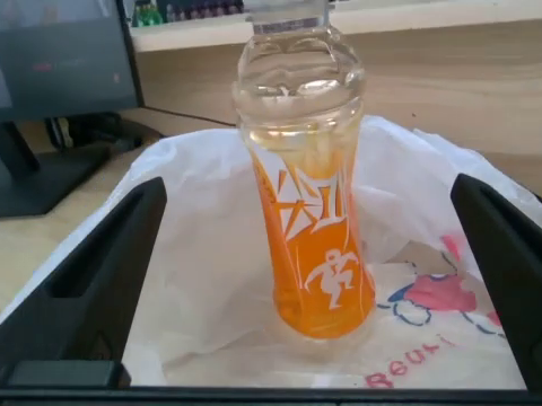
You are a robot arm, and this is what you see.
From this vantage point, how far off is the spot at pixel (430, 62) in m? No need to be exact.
0.41 meters.
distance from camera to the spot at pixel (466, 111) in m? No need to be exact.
0.42 meters.
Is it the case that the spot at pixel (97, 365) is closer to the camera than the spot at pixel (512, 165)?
Yes.
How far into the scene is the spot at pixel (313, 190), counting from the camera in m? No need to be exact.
0.17 meters.
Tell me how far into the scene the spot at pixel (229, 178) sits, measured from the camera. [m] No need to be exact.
0.25 meters.
